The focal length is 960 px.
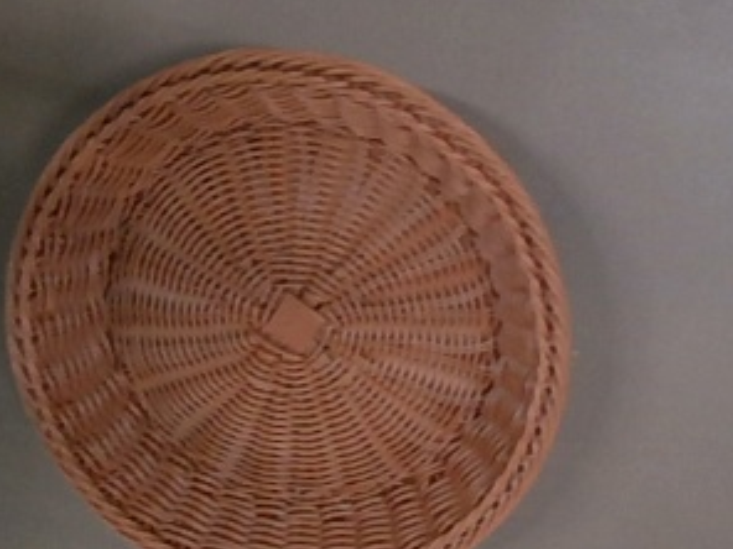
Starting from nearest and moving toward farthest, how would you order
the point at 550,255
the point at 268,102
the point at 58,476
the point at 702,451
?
the point at 550,255
the point at 268,102
the point at 702,451
the point at 58,476

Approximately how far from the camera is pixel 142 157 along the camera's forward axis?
51.0 centimetres

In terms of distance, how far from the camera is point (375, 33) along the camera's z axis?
1.639ft

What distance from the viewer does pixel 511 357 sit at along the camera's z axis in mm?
504

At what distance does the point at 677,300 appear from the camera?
19.84 inches

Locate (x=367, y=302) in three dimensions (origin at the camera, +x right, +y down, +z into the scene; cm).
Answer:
(0.1, 1.6, 52.3)

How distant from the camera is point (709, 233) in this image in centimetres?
49.3

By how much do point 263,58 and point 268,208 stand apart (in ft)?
0.292

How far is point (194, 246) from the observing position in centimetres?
53.1

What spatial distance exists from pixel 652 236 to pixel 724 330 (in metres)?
0.065

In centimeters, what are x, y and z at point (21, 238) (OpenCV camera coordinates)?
(-17.5, -1.8, 50.0)

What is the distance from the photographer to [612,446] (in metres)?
0.528

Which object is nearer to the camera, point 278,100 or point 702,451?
point 278,100

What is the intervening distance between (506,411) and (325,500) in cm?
12.5

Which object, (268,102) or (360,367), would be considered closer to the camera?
(268,102)

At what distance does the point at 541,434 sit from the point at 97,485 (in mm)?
245

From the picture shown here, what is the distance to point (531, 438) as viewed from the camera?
480 mm

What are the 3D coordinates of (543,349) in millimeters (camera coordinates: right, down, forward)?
(87, 37, 467)

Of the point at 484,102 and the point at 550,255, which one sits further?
the point at 484,102

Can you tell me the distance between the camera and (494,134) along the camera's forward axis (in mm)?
501

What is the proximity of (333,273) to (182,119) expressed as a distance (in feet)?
0.366

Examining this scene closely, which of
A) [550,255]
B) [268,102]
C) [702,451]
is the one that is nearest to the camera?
[550,255]

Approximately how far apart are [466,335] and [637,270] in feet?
0.320
